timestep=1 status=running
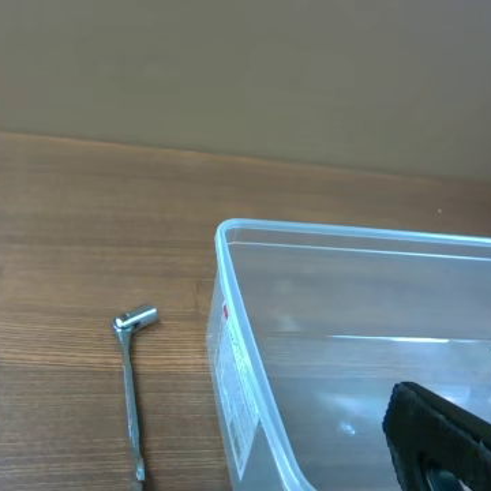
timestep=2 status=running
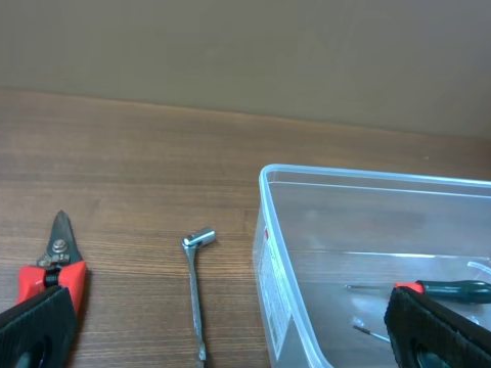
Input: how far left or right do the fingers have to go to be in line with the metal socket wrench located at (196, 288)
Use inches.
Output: 1.3 left
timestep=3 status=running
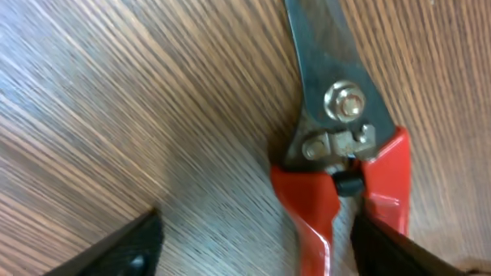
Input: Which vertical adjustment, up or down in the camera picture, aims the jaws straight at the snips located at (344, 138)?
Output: up
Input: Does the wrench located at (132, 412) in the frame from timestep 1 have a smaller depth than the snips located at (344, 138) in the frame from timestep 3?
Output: Nope
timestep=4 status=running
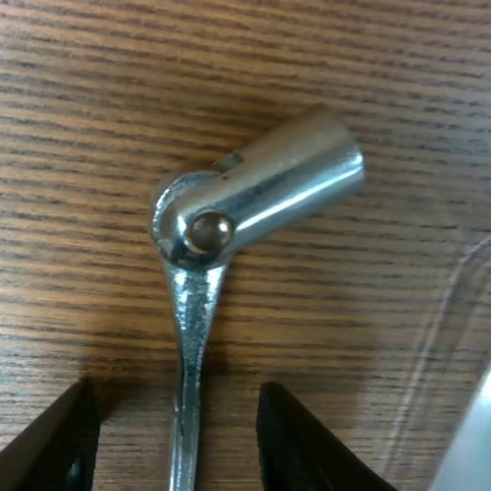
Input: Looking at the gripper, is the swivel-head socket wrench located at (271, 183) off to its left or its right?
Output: right
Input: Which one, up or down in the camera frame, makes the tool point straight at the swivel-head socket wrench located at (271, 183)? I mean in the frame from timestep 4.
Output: up
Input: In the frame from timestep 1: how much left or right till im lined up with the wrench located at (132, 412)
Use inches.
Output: 1.1 left
